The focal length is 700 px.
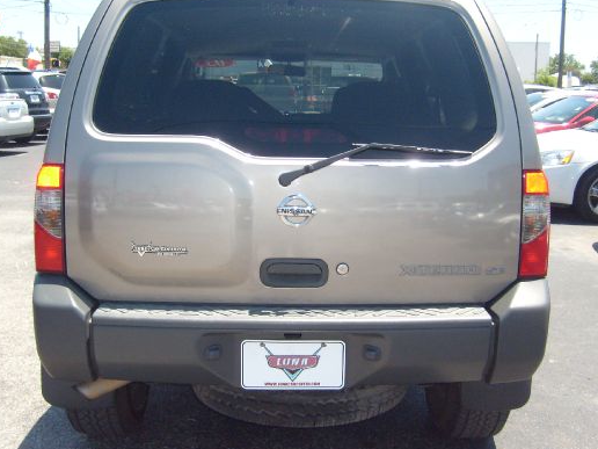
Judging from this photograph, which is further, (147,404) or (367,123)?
(147,404)

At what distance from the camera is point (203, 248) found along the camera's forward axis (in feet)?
7.77

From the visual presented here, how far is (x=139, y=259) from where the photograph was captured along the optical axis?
7.80 feet

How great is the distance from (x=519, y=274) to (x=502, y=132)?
50cm

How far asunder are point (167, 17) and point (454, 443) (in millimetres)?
2160

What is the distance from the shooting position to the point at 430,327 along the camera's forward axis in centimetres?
236

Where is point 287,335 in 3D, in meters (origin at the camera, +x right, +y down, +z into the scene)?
(-0.04, 0.37, 2.37)

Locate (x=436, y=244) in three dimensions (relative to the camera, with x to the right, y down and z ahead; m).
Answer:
(0.47, 0.07, 2.39)

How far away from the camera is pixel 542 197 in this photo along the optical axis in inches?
97.1

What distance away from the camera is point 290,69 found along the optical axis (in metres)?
2.81

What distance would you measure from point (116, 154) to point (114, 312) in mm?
529

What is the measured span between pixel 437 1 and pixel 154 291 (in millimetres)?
1451

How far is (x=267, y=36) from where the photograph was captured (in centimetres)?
274

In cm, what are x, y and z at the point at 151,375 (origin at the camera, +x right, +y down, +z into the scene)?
(-50, 51, 242)

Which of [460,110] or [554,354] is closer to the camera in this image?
[460,110]

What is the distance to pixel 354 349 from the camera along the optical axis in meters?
2.39

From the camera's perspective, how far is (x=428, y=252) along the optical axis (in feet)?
7.87

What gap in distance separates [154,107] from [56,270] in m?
0.66

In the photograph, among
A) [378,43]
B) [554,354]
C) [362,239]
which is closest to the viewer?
[362,239]

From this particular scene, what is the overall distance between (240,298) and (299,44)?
1.02 meters

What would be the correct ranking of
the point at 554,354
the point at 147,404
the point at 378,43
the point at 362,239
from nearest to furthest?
the point at 362,239 → the point at 378,43 → the point at 147,404 → the point at 554,354

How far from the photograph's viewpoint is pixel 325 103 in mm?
2678

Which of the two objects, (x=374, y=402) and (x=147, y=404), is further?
(x=147, y=404)
